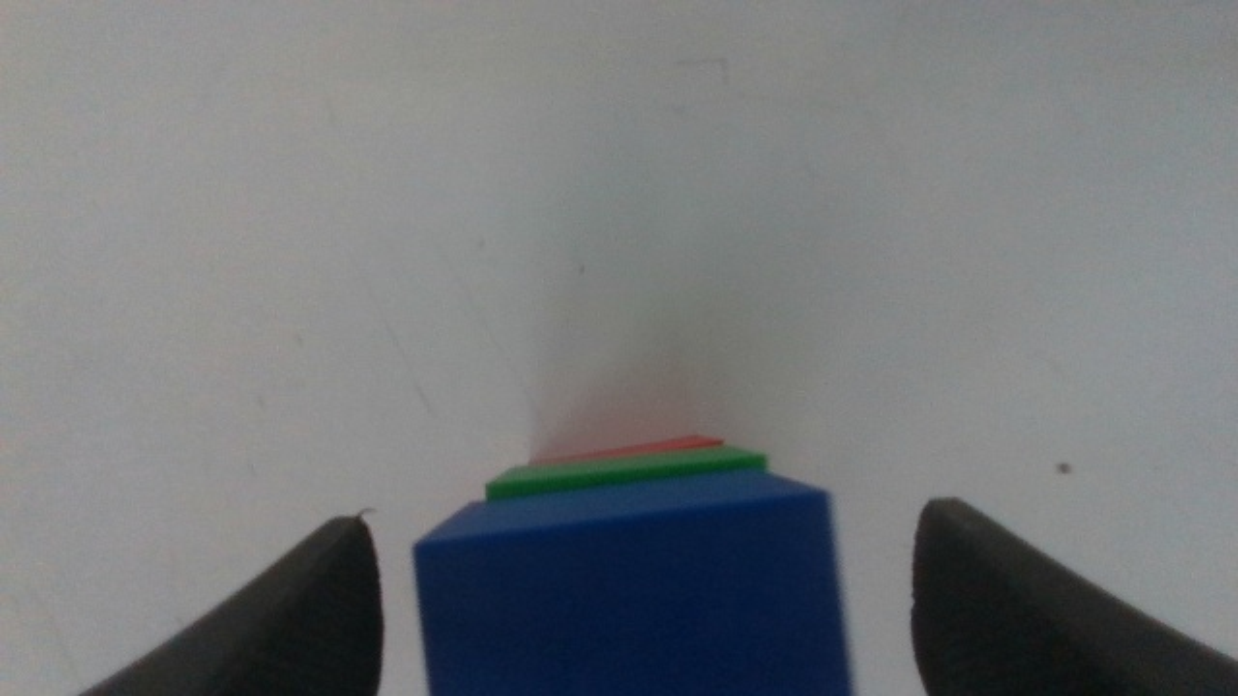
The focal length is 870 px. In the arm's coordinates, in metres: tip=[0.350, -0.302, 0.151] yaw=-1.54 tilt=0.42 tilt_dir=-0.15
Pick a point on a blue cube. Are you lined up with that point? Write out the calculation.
Blue cube: pixel (647, 588)
Where the gripper would land: (642, 566)
Gap right in the image ≈ 0.001 m
Gap up in the image ≈ -0.003 m
Image right, in the arm's axes = (cos(yaw), sin(yaw)) = (cos(-1.54), sin(-1.54)) = (0.031, -1.000)
Image up, in the arm's axes = (-sin(yaw), cos(yaw)) = (1.000, 0.031)
Move = gap right × image right + gap up × image up = 0.001 × (0.031, -1.000) + (-0.003) × (1.000, 0.031) = (-0.003, -0.001) m
New position = tip + move = (0.350, -0.302) + (-0.003, -0.001) = (0.347, -0.303) m
Length of the move = √((-0.003)² + (-0.001)²) = 0.003 m
Lined up (within 0.02 m)? 0.003 < 0.02, so yes
